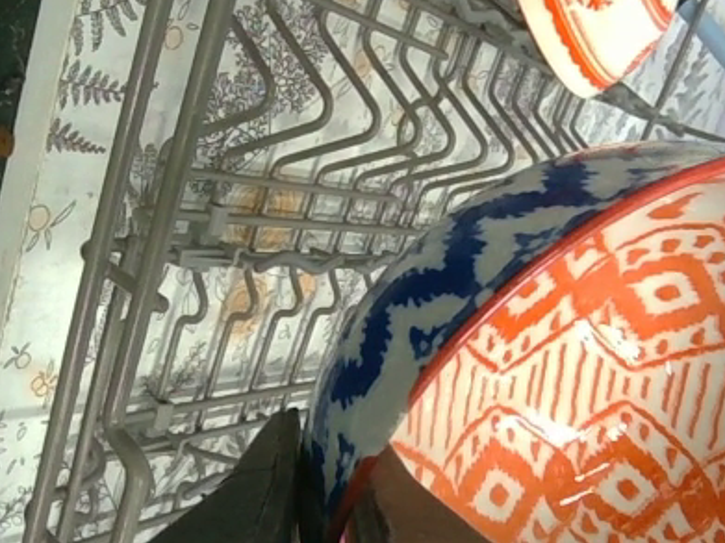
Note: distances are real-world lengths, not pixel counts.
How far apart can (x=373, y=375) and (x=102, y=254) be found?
19.6 cm

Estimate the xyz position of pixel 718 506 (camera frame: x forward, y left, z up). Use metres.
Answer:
(0.169, -0.075, -0.050)

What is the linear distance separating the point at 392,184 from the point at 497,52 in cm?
9.4

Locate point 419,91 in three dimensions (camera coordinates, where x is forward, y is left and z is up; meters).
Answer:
(0.387, -0.026, 0.084)

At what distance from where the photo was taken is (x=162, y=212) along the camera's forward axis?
0.953ft

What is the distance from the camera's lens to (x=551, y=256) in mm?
100

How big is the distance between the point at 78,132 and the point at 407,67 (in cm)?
16.2

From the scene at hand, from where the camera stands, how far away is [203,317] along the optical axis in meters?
0.309

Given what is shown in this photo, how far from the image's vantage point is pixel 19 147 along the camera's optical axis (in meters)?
0.240

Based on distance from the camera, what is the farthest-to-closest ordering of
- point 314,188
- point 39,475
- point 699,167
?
point 314,188
point 39,475
point 699,167

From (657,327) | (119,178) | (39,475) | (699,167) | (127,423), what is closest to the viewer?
(699,167)

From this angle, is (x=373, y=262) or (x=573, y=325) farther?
(x=373, y=262)

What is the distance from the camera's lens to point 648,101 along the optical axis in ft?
2.041

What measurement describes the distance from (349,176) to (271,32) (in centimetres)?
8.8

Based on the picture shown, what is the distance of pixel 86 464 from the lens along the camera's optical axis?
0.311 m

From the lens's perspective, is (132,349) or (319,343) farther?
(319,343)

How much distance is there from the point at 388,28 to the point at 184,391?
17.6cm

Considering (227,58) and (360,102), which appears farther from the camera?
(360,102)

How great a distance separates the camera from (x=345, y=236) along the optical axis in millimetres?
381

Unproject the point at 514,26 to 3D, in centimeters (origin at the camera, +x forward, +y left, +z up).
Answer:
(42.6, -7.8, 12.6)

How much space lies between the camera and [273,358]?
1.250ft

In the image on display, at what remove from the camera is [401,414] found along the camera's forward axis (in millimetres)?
98

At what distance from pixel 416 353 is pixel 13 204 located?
0.187 m
